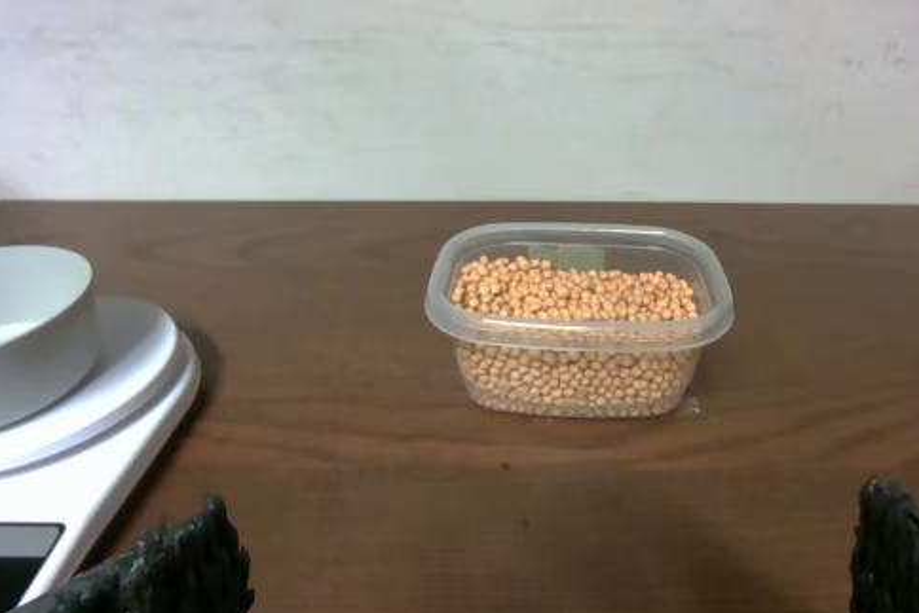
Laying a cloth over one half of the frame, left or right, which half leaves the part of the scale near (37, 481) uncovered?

Right.

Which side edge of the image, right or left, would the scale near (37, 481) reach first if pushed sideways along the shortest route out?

Left.

